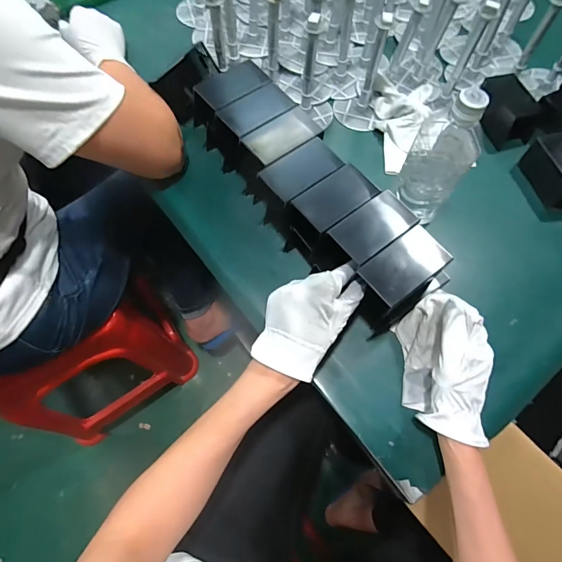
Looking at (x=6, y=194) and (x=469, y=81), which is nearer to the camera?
(x=6, y=194)

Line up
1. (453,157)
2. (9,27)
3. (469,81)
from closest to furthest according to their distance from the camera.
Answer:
1. (9,27)
2. (453,157)
3. (469,81)

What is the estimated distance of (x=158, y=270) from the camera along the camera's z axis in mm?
983

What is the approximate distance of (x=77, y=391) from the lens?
1.11 meters

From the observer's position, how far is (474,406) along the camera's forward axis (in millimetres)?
389

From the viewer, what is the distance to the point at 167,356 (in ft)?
3.29

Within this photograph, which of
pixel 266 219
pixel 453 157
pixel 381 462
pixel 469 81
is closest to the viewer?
pixel 381 462

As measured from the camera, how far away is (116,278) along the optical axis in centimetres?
66.8

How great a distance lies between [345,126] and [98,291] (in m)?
0.51

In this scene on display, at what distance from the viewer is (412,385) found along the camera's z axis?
0.44 meters

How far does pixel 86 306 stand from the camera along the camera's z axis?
61.5 centimetres

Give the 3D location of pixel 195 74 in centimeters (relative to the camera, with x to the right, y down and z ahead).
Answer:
(-13.8, -33.5, 59.4)

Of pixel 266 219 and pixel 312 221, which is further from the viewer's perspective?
pixel 266 219

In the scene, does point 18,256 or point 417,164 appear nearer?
point 417,164

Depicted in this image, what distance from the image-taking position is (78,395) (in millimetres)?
1115

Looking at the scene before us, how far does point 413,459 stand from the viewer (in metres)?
0.42

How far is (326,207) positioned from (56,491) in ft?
3.98

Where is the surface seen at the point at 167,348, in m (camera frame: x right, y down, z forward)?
(-0.304, 0.181, 0.984)

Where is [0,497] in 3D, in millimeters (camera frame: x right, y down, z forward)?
(-860, 665, 1124)

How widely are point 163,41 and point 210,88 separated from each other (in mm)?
299

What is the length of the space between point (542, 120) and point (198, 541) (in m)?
0.79

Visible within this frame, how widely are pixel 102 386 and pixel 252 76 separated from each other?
104.6 centimetres

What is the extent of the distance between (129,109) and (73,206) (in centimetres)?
29.7
